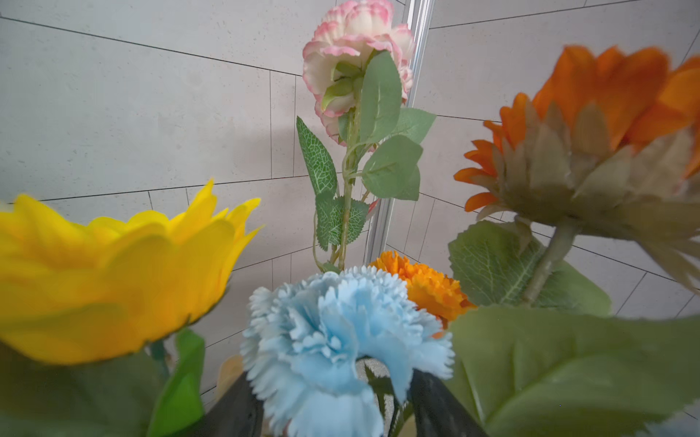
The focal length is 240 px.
distance gripper fingertips→the pink carnation seen at (x=356, y=57)?
1. 25cm
2. 15cm
=> 2
For the orange gerbera seen at (x=606, y=132), what's the left/right correction for the gripper?
1. right 8cm
2. left 8cm
=> 1
What vertical offset, in the gripper frame, lies between the orange gerbera seen at (x=606, y=132) and the gripper's approach axis?
1. down 8cm
2. up 8cm
=> 2
